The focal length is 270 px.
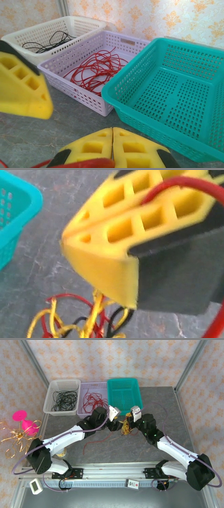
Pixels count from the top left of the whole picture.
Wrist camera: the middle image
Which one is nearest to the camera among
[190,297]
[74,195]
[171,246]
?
[171,246]

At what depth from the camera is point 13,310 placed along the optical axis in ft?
1.05

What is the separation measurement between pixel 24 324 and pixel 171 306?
0.804 ft

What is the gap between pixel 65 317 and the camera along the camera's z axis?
1.084 ft

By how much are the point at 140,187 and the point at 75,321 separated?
0.25 meters

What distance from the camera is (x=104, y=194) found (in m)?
0.12

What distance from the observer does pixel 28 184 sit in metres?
0.32

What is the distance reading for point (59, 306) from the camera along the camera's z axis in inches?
13.36

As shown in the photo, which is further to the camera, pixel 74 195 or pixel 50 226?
pixel 74 195

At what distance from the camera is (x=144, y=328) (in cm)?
34.9

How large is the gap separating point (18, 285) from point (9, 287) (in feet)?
0.04

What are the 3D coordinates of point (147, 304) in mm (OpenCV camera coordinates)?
(14, 21, 112)

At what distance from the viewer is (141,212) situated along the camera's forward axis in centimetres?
10.2

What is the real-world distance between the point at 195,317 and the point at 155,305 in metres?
0.29

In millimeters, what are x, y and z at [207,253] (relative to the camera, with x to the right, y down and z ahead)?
(30, 0, 91)

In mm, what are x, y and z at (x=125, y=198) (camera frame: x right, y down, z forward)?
(5, -22, 111)

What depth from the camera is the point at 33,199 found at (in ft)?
0.99

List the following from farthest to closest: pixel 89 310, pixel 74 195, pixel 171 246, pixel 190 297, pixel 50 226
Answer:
pixel 74 195
pixel 50 226
pixel 89 310
pixel 190 297
pixel 171 246

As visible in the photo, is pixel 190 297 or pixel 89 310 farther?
pixel 89 310

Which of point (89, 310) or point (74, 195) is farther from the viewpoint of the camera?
point (74, 195)

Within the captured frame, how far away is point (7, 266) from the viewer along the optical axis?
0.36 m

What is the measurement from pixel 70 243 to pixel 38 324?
237 millimetres

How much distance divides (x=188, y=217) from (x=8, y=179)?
0.28 meters
